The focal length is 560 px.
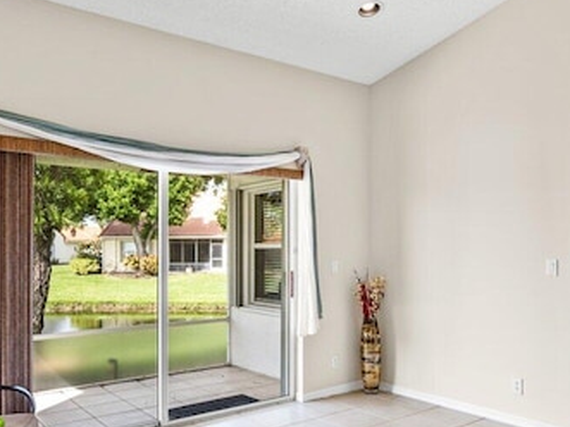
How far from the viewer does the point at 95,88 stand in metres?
4.03

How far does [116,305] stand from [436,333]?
2.75 meters

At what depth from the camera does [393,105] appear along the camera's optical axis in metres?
5.45

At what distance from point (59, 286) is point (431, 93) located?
11.5ft

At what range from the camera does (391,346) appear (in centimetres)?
532

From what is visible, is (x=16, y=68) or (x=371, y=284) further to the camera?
(x=371, y=284)

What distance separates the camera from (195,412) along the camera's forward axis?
4.65 metres

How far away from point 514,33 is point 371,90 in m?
1.58

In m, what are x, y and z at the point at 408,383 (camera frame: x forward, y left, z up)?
(5.12, -1.17, -1.60)

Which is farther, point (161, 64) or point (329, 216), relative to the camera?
point (329, 216)

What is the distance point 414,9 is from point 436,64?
74 centimetres

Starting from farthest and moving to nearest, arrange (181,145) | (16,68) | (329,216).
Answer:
(329,216), (181,145), (16,68)

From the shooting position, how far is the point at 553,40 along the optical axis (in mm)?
4196

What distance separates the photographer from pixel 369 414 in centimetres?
461

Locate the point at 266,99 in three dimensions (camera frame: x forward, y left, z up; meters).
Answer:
(4.95, 0.16, 0.98)

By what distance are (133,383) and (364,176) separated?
294 cm

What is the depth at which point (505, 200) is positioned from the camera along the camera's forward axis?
14.5 ft

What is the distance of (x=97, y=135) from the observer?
12.9 ft

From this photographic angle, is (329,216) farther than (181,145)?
Yes

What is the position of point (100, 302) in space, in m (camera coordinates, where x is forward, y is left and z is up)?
(4.26, 1.41, -0.69)

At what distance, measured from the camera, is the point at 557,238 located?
13.4 ft

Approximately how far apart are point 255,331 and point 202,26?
9.41 ft

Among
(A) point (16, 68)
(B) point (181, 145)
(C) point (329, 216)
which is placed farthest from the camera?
(C) point (329, 216)
